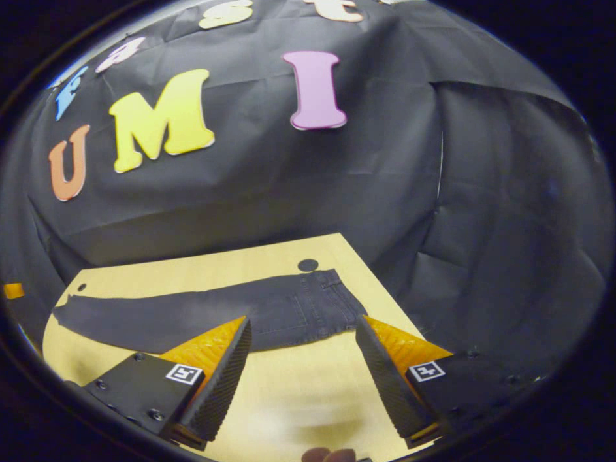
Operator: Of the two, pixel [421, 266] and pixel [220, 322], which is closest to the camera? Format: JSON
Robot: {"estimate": "pixel [220, 322]"}
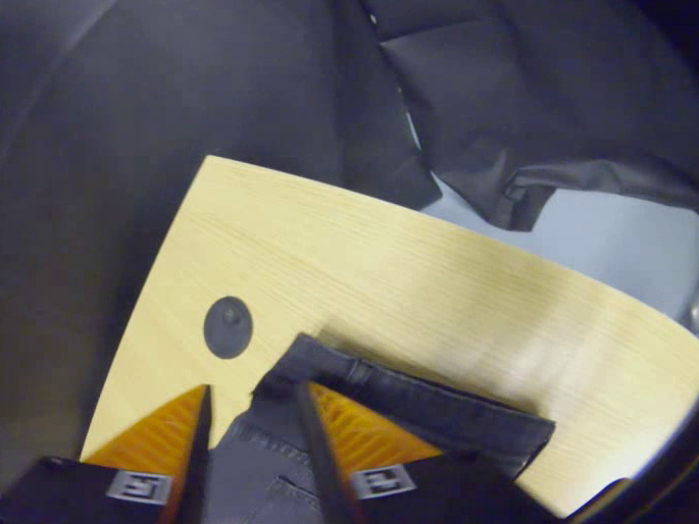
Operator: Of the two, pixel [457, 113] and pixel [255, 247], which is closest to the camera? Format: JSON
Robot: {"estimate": "pixel [255, 247]"}
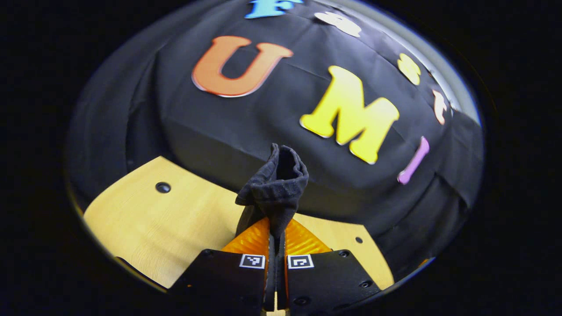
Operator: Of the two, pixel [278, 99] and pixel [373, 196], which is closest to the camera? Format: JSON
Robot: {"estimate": "pixel [278, 99]"}
